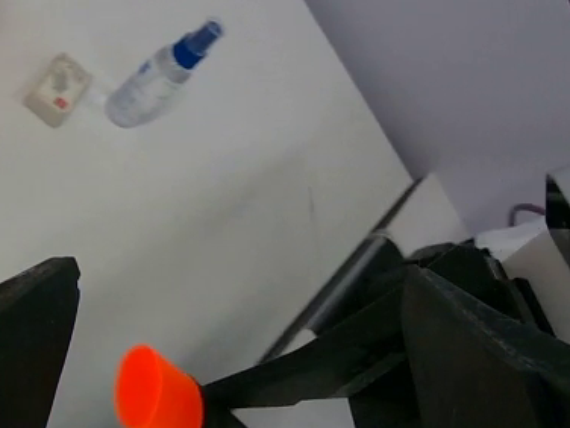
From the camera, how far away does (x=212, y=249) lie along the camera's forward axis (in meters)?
0.518

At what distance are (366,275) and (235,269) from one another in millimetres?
171

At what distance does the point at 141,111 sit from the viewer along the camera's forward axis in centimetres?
47.7

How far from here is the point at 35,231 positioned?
0.405 metres

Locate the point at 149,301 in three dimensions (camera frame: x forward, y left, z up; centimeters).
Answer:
(45.3, 10.4, -6.7)

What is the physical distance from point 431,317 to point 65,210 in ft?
1.176

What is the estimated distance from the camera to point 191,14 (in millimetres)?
614

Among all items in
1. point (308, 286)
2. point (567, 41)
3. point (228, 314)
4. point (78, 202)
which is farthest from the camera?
point (567, 41)

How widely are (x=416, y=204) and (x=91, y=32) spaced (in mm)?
469

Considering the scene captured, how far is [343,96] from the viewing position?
0.776 m

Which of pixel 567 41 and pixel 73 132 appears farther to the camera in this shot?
pixel 567 41

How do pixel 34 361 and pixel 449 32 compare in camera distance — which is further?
pixel 449 32

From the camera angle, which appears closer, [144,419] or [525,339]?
[525,339]

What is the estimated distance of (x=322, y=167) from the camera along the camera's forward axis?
683 mm

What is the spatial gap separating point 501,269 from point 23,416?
0.175m

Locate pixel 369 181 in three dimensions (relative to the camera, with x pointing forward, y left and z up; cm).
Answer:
(74.6, -10.4, 4.1)

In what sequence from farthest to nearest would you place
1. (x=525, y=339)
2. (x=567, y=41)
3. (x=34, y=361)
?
(x=567, y=41) → (x=34, y=361) → (x=525, y=339)

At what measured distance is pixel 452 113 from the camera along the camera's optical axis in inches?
31.86

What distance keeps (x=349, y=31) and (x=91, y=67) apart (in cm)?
43.9

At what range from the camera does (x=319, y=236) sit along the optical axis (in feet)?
2.083

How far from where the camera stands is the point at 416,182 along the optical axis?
2.754 feet

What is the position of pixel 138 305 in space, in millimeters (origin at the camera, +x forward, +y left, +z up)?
(444, 110, -69)

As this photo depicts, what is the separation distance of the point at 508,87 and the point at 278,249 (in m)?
0.393
